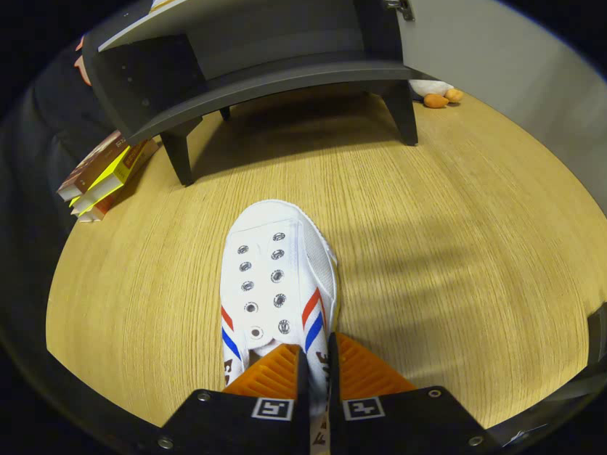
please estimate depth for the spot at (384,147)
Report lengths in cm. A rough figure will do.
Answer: Maybe 25 cm.
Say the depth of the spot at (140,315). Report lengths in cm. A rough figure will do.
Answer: Depth: 19 cm.
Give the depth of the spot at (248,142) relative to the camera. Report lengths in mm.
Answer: Roughly 325 mm from the viewpoint.
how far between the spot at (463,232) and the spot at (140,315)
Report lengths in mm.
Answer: ~314 mm
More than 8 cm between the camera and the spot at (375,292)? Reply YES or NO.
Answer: YES
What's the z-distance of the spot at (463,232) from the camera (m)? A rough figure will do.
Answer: Around 0.16 m.
